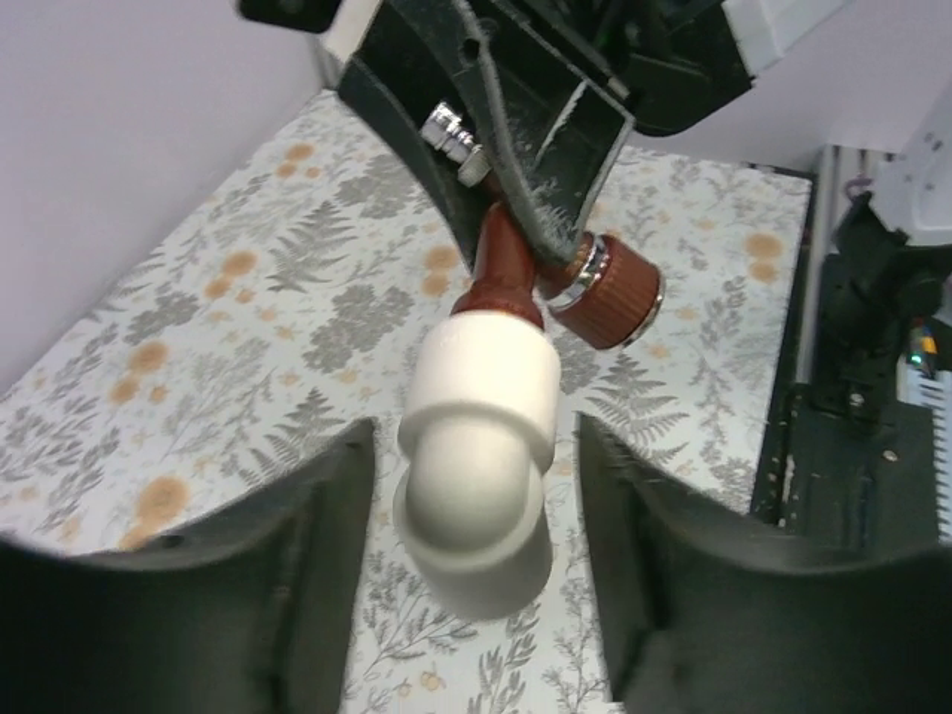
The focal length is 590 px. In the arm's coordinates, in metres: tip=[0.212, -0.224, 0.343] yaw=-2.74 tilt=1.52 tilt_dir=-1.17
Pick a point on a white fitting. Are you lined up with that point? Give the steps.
White fitting: pixel (481, 412)
Spot straight below the gripper: (477, 435)
Offset right in the picture ~ 0.005 m
Offset up in the picture ~ -0.010 m, ignoring height (the point only appears above the landing spot because of the viewpoint)
Picture right, in the arm's axes = (cos(yaw), sin(yaw)) = (cos(-2.74), sin(-2.74)) = (-0.920, -0.391)
Picture up, in the arm's axes = (-sin(yaw), cos(yaw)) = (0.391, -0.920)
Move = offset right * picture right + offset up * picture up = 0.005 * (-0.920, -0.391) + (-0.010) * (0.391, -0.920) = (-0.009, 0.007) m
New position = tip + move = (0.212, -0.224) + (-0.009, 0.007) = (0.203, -0.217) m
Length of the move = sqrt((-0.009)**2 + 0.007**2) = 0.011 m
Lined up (within 0.02 m)? 0.011 < 0.02, so yes
